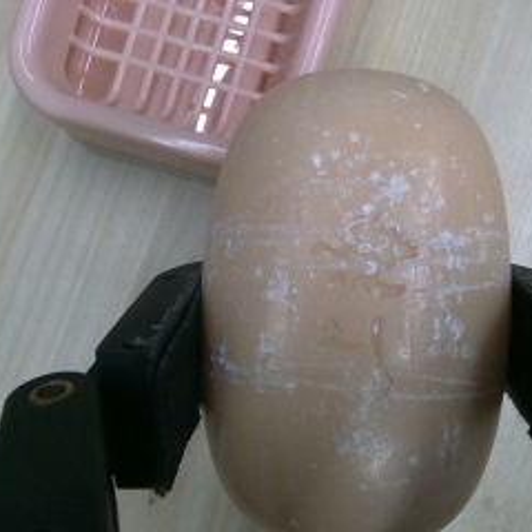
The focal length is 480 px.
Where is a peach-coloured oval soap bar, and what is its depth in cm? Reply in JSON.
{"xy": [357, 260], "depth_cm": 7.3}
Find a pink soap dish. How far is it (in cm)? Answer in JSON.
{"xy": [147, 72], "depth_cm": 15.6}
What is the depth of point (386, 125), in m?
0.08
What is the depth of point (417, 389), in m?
0.07
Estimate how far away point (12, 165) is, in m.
0.16
